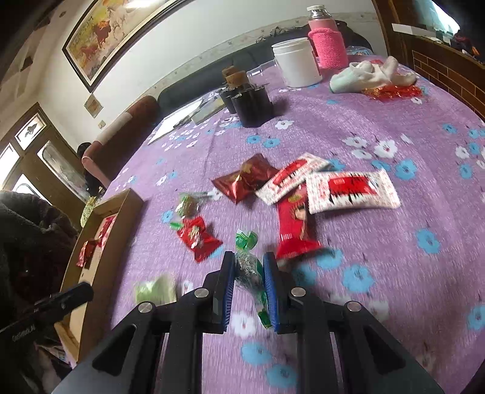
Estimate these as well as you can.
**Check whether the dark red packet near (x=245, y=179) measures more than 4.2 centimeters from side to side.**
No

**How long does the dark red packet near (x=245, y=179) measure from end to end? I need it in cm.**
5.5

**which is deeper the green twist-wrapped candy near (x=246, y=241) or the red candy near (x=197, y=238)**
red candy

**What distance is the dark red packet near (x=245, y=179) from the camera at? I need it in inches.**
6.9

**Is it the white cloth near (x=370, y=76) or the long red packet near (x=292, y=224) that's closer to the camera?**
long red packet

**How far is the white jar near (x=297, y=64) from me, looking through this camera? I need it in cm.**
27.0

